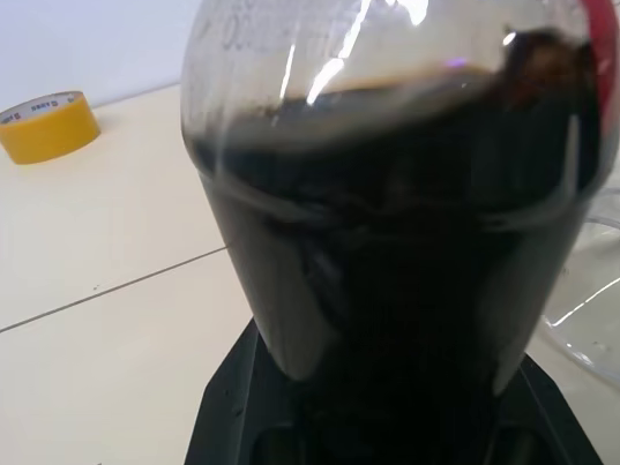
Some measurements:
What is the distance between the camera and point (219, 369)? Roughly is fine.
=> Estimated at 7 cm.
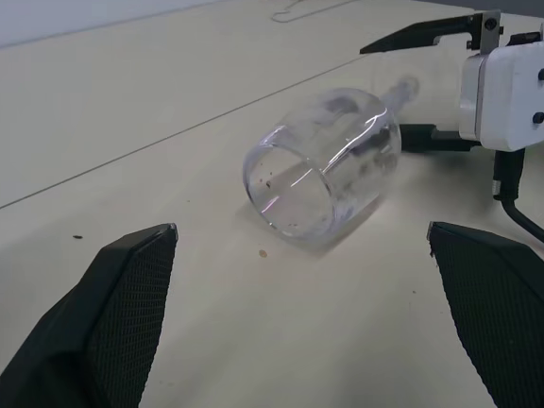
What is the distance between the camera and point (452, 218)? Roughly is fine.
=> Estimated at 21 cm.
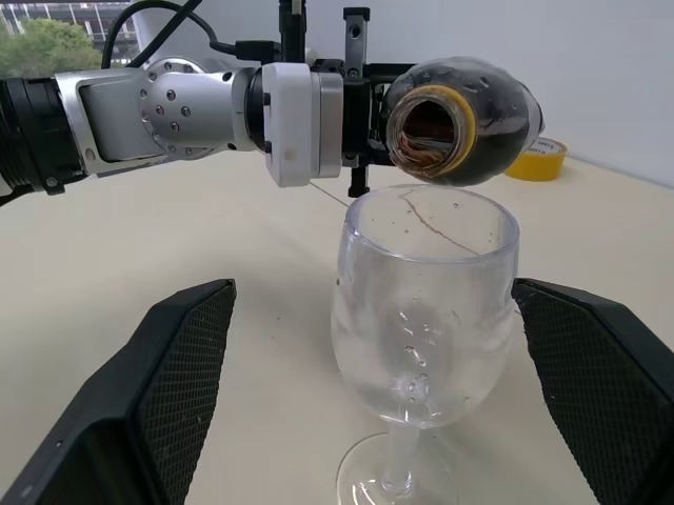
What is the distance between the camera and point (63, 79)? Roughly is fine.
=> Estimated at 24 cm.
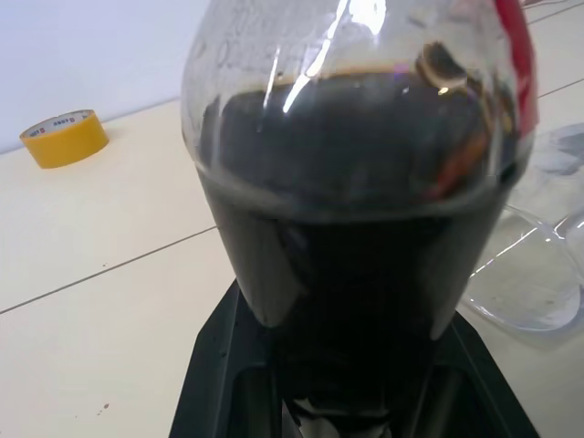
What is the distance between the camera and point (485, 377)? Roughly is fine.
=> Estimated at 6 cm.
